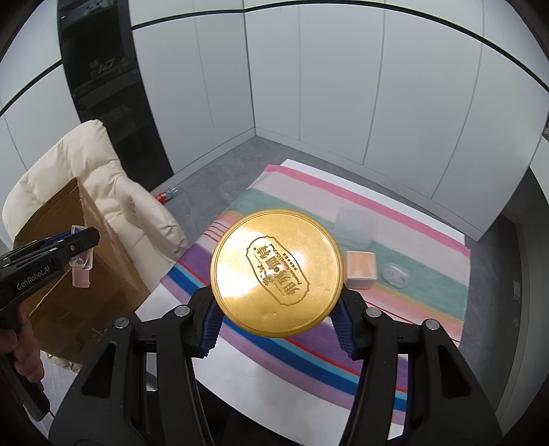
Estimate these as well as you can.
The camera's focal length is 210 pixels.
distant one of the point at (286, 109), the point at (153, 255) - the point at (286, 109)
sensor-to-point at (313, 68) distance - 962mm
the point at (127, 286) depth from viewpoint - 277mm
range the point at (286, 109) to the point at (291, 222) - 1390mm
the point at (291, 222) distance to camera - 94mm
less depth (the point at (233, 231) vs the point at (387, 342)) - the point at (387, 342)
